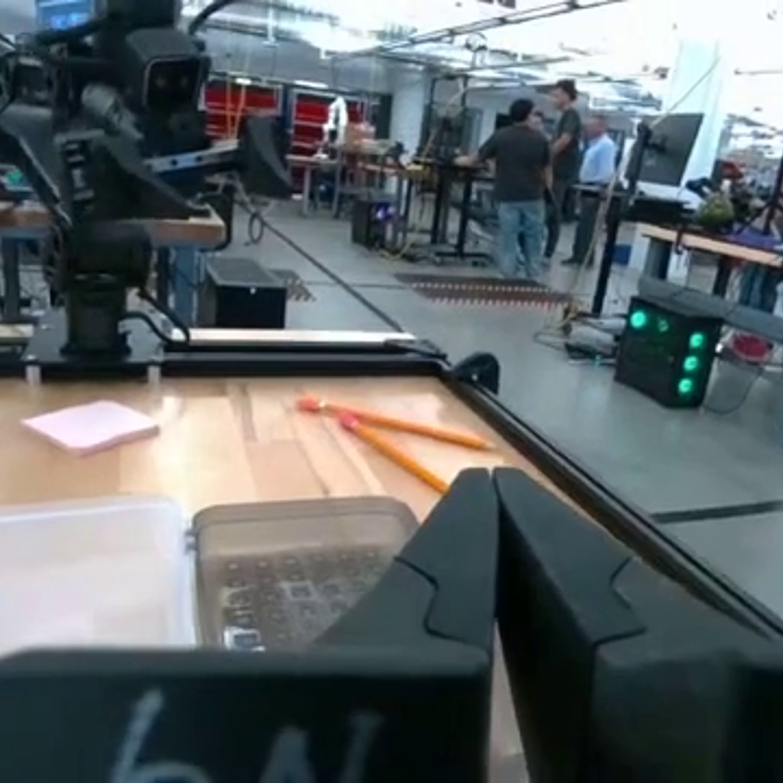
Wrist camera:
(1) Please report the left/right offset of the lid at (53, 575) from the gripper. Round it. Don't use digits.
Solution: Left by nine inches.
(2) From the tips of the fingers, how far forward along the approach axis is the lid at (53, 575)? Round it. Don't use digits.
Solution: Nine inches.
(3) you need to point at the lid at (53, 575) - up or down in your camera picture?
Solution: Down.
